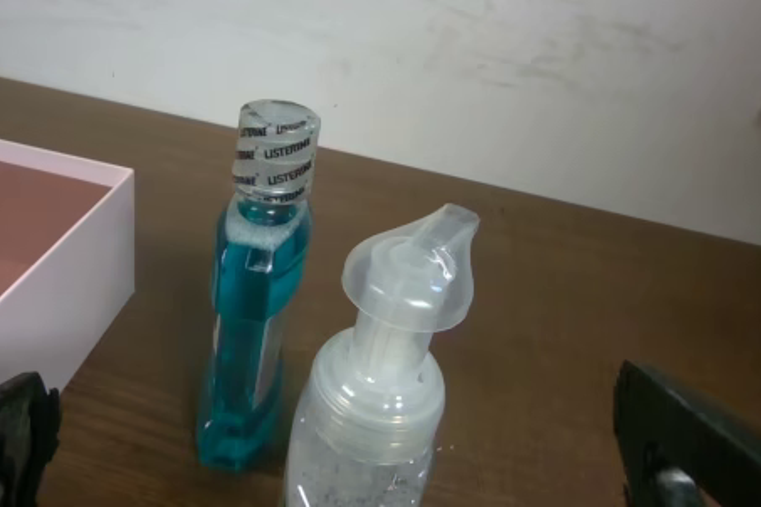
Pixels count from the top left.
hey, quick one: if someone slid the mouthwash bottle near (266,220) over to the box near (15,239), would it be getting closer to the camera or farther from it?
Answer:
farther
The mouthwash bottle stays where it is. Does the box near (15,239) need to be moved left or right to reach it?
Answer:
right
